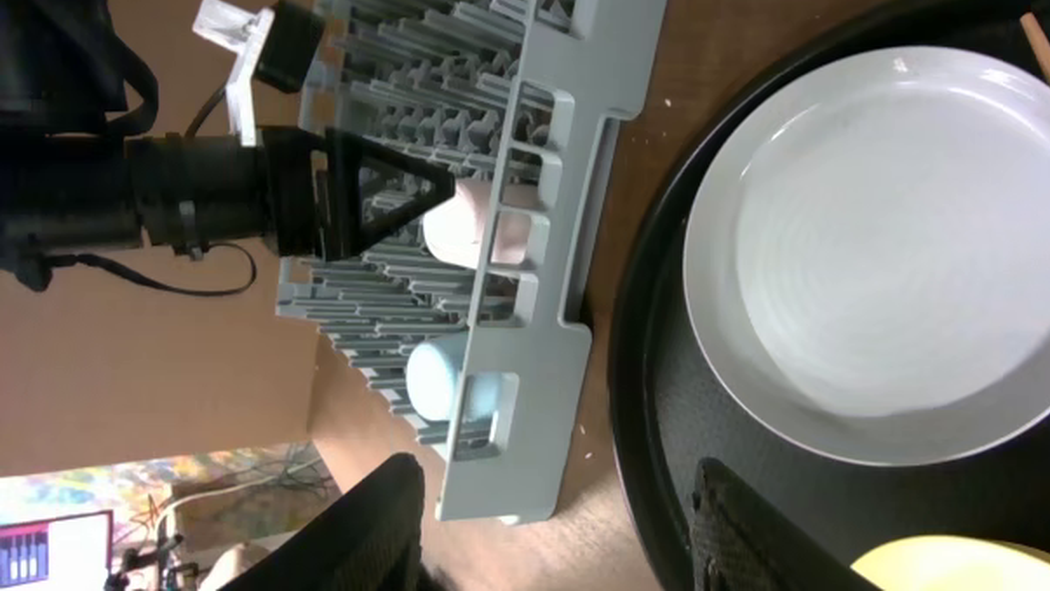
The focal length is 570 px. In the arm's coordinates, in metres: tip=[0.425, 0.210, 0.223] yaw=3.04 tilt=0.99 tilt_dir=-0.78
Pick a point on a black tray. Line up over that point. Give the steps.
Black tray: pixel (1028, 494)
Spot straight below the gripper: (956, 402)
Gap right in the picture: about 0.021 m
Gap up in the picture: about -0.034 m
Picture right, in the arm's axes = (cos(yaw), sin(yaw)) = (cos(3.04), sin(3.04)) = (-0.995, 0.101)
Picture up, in the arm's axes = (-sin(yaw), cos(yaw)) = (-0.101, -0.995)
Move = gap right * picture right + gap up * picture up = 0.021 * (-0.995, 0.101) + (-0.034) * (-0.101, -0.995) = (-0.017, 0.036) m
New position = tip + move = (0.425, 0.210) + (-0.017, 0.036) = (0.408, 0.246) m
Length of the move = sqrt((-0.017)^2 + 0.036^2) = 0.040 m
Already lined up (within 0.02 m)? 0.040 >= 0.02, so no
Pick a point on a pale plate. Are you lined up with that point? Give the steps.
Pale plate: pixel (899, 236)
Spot straight below the gripper: (956, 402)
Gap right in the picture: about -0.018 m
Gap up in the picture: about 0.075 m
Picture right, in the arm's axes = (cos(yaw), sin(yaw)) = (cos(3.04), sin(3.04)) = (-0.995, 0.101)
Picture up, in the arm's axes = (-sin(yaw), cos(yaw)) = (-0.101, -0.995)
Move = gap right * picture right + gap up * picture up = -0.018 * (-0.995, 0.101) + 0.075 * (-0.101, -0.995) = (0.010, -0.076) m
New position = tip + move = (0.425, 0.210) + (0.010, -0.076) = (0.435, 0.134) m
Length of the move = sqrt(0.010^2 + (-0.076)^2) = 0.077 m
Lined up (within 0.02 m)? 0.077 >= 0.02, so no
